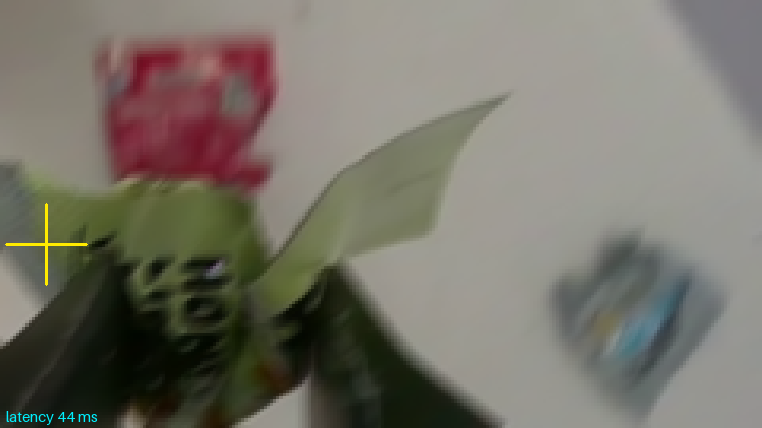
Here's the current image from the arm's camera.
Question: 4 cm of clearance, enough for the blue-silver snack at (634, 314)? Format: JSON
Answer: {"answer": false}

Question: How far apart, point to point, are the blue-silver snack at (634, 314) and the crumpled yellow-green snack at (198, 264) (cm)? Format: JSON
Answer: {"answer_cm": 50.1}

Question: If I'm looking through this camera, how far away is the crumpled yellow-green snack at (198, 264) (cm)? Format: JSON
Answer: {"answer_cm": 13.6}

